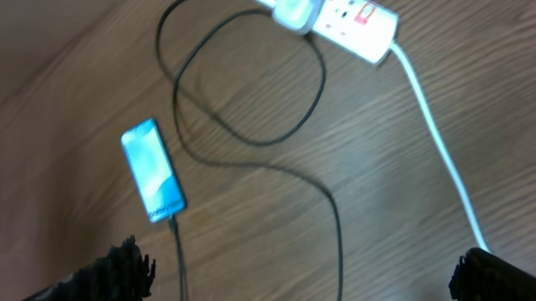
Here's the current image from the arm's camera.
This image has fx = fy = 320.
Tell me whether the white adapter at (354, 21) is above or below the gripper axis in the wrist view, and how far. Up 1.9 inches
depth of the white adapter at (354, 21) 15.8 inches
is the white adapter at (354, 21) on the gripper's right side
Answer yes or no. Yes
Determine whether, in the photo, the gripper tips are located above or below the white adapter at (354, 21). Below
